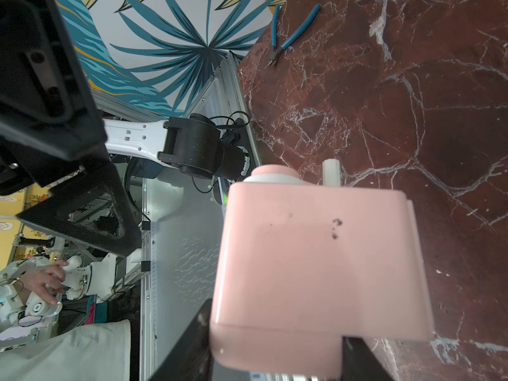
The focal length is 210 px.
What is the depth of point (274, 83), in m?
0.413
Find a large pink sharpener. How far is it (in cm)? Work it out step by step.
Position in the image: (321, 277)
Edge pixels: (219, 262), (427, 290)
Span in pixels = sqrt((427 - 219)**2 + (290 - 262)**2) = 210 px
Physical span ~ 7.4 cm
Distance = focal length * physical span / span in pixels = 210 * 7.4 / 210 = 7.4 cm
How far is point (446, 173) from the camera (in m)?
0.212
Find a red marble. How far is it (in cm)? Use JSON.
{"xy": [431, 91], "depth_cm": 23.2}
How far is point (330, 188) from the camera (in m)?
0.086
